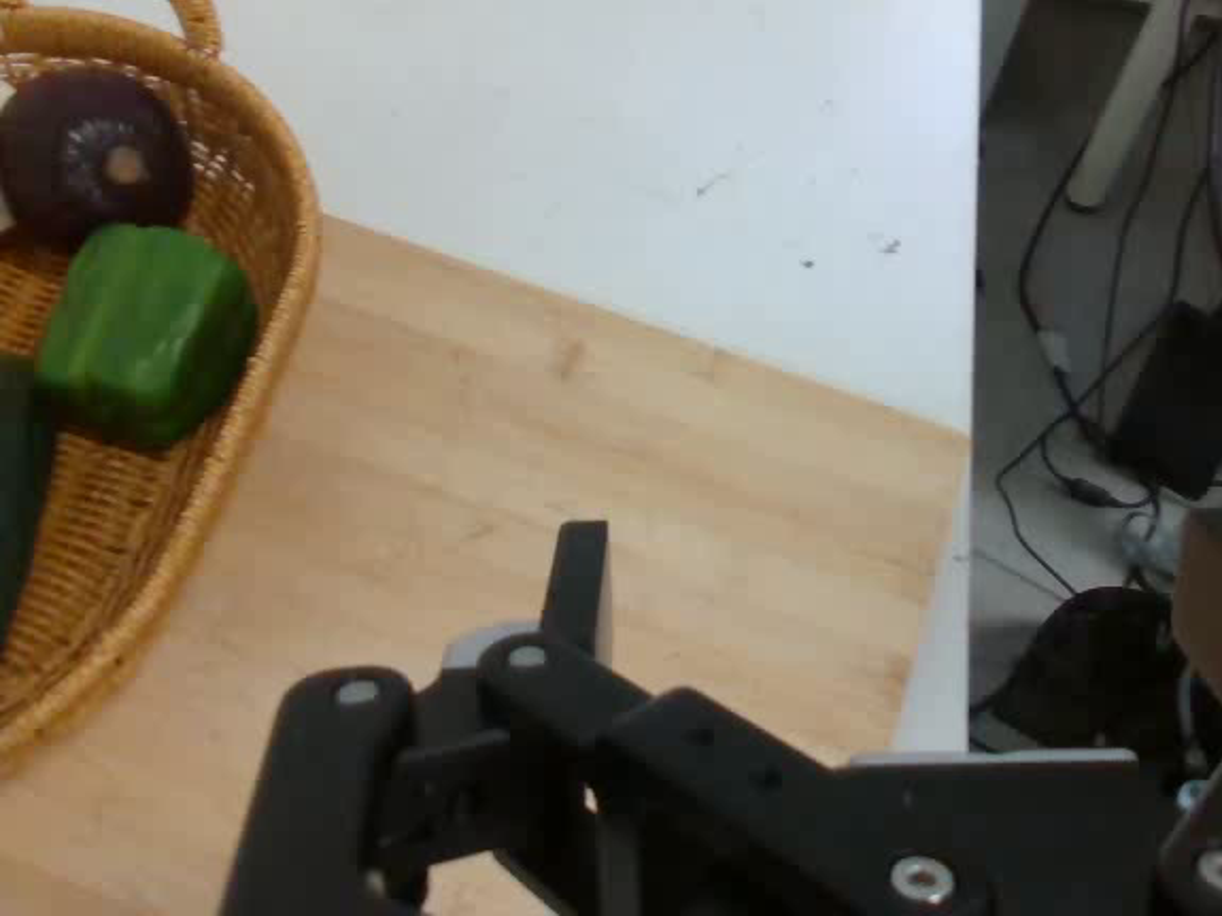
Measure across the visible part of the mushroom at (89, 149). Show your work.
Actual size ~ 7.0 cm
Endpoints: (71, 68), (106, 221)
Size in pixels = sqrt((106 - 71)**2 + (221 - 68)**2) = 157 px
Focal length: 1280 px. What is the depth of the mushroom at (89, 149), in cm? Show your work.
Distance = focal length * actual size / size in pixels = 1280 * 7.0 / 157 = 57.1 cm
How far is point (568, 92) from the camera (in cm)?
69.7
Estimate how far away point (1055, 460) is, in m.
1.334
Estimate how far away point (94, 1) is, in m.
0.693
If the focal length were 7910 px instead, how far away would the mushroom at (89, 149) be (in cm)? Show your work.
Distance = focal length * actual size / size in pixels = 7910 * 7.0 / 157 = 352.7 cm
